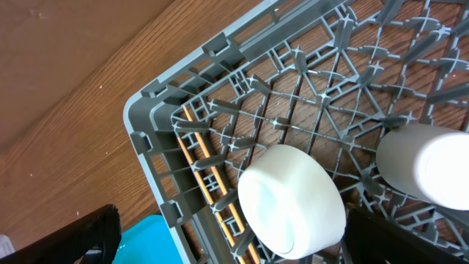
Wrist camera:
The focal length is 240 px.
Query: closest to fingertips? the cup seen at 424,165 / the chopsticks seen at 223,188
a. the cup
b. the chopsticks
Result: a. the cup
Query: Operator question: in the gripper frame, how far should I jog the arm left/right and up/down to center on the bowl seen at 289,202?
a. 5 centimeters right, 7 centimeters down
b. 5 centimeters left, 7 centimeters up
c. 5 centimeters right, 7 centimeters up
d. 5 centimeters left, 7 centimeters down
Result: a. 5 centimeters right, 7 centimeters down
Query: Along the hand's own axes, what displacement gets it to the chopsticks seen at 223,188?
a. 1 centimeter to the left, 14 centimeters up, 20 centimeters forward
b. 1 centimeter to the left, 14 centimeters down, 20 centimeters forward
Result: b. 1 centimeter to the left, 14 centimeters down, 20 centimeters forward
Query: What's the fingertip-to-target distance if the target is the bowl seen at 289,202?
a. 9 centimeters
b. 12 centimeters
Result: b. 12 centimeters
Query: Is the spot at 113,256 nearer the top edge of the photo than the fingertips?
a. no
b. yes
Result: a. no
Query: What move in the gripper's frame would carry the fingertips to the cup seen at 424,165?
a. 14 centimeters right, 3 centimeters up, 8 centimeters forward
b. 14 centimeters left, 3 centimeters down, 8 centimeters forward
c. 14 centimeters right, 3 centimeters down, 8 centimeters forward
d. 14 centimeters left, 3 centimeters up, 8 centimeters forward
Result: c. 14 centimeters right, 3 centimeters down, 8 centimeters forward
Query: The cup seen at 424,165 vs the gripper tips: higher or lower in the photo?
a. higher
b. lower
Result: a. higher
